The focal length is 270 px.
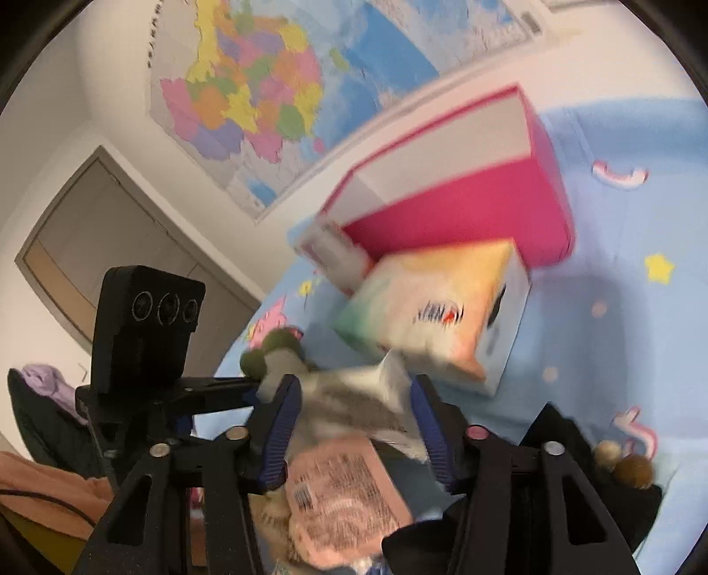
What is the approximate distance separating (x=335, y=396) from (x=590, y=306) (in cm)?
16.5

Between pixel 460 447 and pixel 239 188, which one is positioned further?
pixel 239 188

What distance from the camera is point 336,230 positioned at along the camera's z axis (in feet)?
0.75

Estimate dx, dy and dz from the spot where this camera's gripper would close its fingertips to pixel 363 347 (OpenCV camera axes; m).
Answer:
(0.004, -0.010, 0.069)

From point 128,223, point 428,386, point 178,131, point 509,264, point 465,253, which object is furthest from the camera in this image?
point 128,223

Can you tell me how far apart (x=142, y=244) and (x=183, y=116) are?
0.96 meters

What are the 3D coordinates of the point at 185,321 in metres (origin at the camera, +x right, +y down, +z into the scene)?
(-0.118, 0.007, 0.163)

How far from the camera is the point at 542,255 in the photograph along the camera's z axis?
0.511ft

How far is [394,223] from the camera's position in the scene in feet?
0.66

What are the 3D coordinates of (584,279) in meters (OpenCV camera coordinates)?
(0.155, -0.022, 0.136)

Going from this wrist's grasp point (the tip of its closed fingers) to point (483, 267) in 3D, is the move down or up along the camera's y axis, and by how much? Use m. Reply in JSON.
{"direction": "up", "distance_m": 0.062}

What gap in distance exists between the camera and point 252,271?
137.1cm

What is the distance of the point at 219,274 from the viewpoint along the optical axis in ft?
4.66

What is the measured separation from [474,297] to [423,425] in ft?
0.24

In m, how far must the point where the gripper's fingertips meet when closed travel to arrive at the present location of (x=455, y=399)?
0.07

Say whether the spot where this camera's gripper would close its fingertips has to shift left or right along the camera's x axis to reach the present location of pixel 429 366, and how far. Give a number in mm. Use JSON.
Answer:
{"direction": "right", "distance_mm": 40}

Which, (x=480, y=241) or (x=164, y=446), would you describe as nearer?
(x=164, y=446)

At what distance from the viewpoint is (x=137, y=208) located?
3.629ft

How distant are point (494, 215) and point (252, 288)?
1.56 meters

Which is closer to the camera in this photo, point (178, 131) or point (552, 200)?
point (552, 200)

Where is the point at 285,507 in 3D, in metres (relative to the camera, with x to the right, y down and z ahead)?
(-0.047, 0.130, 0.142)

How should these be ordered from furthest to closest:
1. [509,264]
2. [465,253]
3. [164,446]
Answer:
[465,253] > [509,264] > [164,446]

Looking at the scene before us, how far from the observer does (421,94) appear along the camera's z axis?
0.865 ft

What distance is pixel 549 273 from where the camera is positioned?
162 millimetres

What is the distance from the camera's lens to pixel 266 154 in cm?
51.9

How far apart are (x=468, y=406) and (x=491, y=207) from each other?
124 millimetres

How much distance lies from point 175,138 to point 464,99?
2.900 feet
